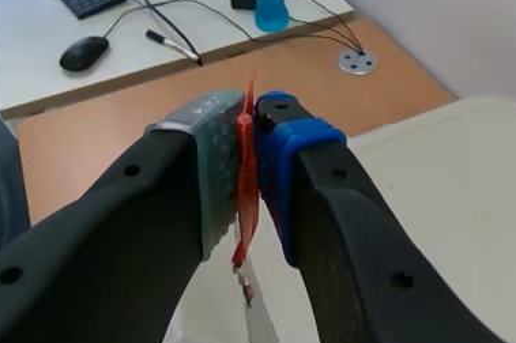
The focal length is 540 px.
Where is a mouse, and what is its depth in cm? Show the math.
Location: (87, 51)
Edge pixels: (66, 70), (100, 36)
Apparent size = √((100 − 66)² + (70 − 36)²) = 48 px
True size ≈ 9.1 cm
Distance from the camera = focal length × true size / apparent size = 540 × 9.1 / 48 = 102.4 cm
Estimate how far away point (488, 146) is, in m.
0.56
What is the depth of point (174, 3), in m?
1.12
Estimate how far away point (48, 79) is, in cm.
94.2
